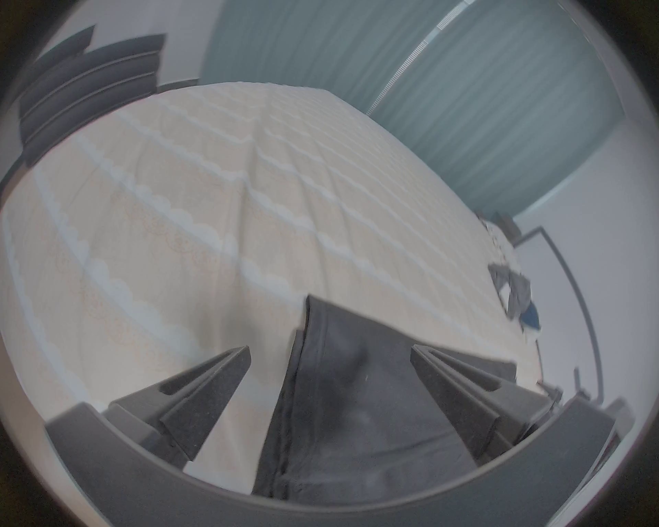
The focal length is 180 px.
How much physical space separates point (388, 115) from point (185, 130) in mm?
1384

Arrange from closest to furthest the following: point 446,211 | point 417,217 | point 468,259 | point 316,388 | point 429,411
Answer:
1. point 316,388
2. point 429,411
3. point 417,217
4. point 468,259
5. point 446,211

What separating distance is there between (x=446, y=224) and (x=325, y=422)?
560mm

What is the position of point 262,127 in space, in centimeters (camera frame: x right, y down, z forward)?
(-11.3, -23.3, 24.7)

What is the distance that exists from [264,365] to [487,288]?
2.118ft

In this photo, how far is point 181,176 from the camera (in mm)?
138

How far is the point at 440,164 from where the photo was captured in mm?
1175

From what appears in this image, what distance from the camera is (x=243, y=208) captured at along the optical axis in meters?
0.156

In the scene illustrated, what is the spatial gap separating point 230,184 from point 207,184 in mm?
24

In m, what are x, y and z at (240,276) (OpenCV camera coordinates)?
(-0.068, 0.010, 0.128)

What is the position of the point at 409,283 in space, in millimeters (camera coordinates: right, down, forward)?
(112, 28, 231)

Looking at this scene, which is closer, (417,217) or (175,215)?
(175,215)

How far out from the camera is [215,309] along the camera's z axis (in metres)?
0.108

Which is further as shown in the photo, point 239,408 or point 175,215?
point 175,215

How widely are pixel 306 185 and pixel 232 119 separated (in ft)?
0.625

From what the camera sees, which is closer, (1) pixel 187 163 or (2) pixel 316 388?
(2) pixel 316 388

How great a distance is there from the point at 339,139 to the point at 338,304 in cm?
40.6

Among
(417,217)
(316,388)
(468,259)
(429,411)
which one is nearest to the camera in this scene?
(316,388)

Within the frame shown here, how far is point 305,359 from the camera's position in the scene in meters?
0.115

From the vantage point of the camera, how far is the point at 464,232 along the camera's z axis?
1.890 feet

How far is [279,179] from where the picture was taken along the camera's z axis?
0.202 metres

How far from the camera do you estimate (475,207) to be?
4.532 ft

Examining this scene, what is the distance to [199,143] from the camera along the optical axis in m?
0.170
